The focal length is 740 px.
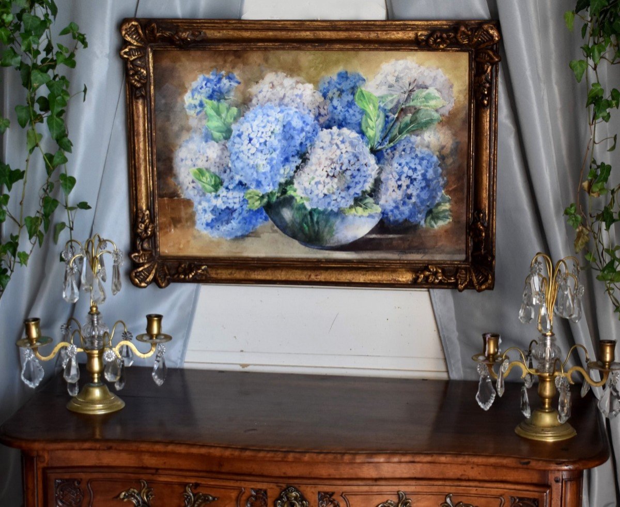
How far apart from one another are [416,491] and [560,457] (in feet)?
1.22

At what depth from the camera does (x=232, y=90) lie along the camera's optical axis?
7.93ft

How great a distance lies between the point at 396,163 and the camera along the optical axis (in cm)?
238

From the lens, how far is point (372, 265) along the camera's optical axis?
2.43 m

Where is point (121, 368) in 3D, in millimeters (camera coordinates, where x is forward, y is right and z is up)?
(2217, -564, -344)

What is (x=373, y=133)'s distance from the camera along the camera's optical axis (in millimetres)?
2379

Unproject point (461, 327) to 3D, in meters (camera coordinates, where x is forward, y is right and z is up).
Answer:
(2.43, 0.50, -0.24)

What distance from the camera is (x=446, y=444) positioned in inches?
75.4

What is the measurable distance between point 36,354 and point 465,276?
1325 mm

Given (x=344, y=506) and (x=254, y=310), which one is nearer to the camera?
(x=344, y=506)

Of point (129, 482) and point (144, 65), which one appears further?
point (144, 65)

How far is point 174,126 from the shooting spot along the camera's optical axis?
96.3 inches

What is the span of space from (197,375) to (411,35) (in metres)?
1.30

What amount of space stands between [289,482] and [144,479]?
1.30 feet

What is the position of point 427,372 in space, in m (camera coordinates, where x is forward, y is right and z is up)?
(2.50, 0.39, -0.40)

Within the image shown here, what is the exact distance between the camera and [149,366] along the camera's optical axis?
2543 mm

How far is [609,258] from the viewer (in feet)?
7.38

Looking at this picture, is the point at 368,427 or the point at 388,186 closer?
the point at 368,427

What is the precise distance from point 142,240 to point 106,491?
2.73 ft

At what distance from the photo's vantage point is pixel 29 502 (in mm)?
2010

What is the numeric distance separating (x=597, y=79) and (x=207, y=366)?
155cm
